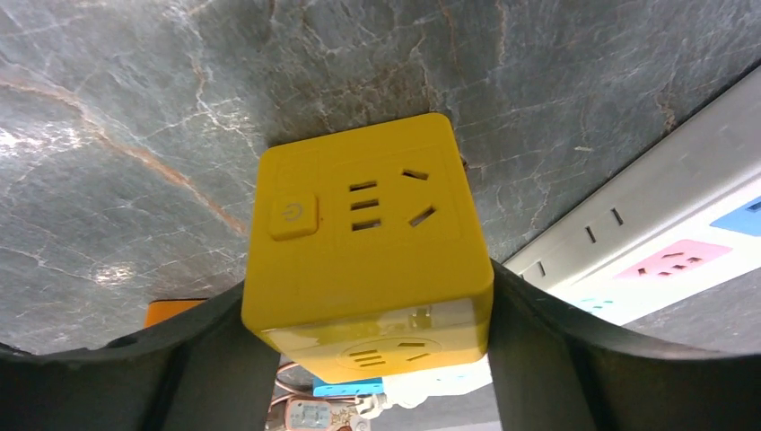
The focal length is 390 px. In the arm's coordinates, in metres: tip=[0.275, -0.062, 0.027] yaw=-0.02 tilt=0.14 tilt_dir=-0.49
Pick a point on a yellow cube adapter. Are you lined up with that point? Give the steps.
Yellow cube adapter: pixel (368, 289)
Going straight down, the gripper lands at: (381, 265)
Gap right in the image ~ -0.007 m
Gap up in the image ~ 0.049 m, after correcting for the viewing angle (in raw pixels, the point is below the landing spot)
Image right, in the arm's axes = (cos(yaw), sin(yaw)) = (cos(-0.02), sin(-0.02)) = (1.000, -0.020)
Image up, in the arm's axes = (-sin(yaw), cos(yaw)) = (0.020, 1.000)
Move = gap right * image right + gap up * image up = -0.007 * (1.000, -0.020) + 0.049 * (0.020, 1.000) = (-0.006, 0.049) m
Target = tip + move = (0.275, -0.062) + (-0.006, 0.049) = (0.269, -0.013) m
Distance to move = sqrt((-0.006)**2 + 0.049**2) = 0.049 m
Lined up (within 0.02 m)? 0.049 >= 0.02, so no
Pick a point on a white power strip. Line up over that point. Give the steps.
White power strip: pixel (633, 253)
Going straight down, the gripper lands at: (381, 265)
Gap right in the image ~ 0.092 m
Gap up in the image ~ 0.009 m
Image right, in the arm's axes = (cos(yaw), sin(yaw)) = (cos(-0.02), sin(-0.02)) = (1.000, -0.020)
Image up, in the arm's axes = (-sin(yaw), cos(yaw)) = (0.020, 1.000)
Move = gap right * image right + gap up * image up = 0.092 * (1.000, -0.020) + 0.009 * (0.020, 1.000) = (0.092, 0.007) m
Target = tip + move = (0.275, -0.062) + (0.092, 0.007) = (0.367, -0.055) m
Distance to move = sqrt(0.092**2 + 0.007**2) = 0.092 m
Lined up already (within 0.02 m)? 0.092 >= 0.02, so no
